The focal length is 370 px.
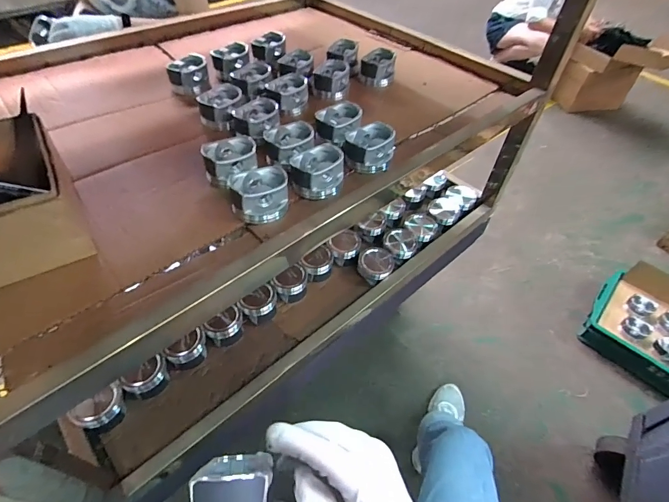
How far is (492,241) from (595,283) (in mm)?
393

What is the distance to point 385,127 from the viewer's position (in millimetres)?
575

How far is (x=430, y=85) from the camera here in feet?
2.538

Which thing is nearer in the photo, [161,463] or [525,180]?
[161,463]

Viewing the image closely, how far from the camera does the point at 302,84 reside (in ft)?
2.233

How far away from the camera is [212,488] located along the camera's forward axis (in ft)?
0.835

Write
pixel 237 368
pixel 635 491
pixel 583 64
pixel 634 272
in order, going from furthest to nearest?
pixel 583 64 > pixel 634 272 > pixel 635 491 > pixel 237 368

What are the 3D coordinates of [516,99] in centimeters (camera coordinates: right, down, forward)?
(33.4, -27.8, 68.6)

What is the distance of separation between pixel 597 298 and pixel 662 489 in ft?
2.323

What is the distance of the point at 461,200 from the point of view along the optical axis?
3.191 ft

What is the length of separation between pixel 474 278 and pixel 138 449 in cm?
124.7

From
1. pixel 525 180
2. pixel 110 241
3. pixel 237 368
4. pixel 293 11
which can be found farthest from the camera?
pixel 525 180

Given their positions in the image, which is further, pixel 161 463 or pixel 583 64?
pixel 583 64

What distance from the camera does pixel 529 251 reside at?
149.2cm

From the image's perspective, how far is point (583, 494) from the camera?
107.0 centimetres

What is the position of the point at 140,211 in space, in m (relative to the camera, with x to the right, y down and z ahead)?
(-0.262, -0.053, 0.506)

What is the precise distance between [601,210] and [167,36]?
5.345 ft

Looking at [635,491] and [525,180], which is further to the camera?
[525,180]

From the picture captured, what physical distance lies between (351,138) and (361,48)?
45.9cm

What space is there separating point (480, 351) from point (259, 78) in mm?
1188

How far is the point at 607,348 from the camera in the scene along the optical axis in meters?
1.235

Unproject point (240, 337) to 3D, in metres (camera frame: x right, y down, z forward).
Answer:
(-0.180, 0.166, 0.719)

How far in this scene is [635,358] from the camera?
118.4 cm
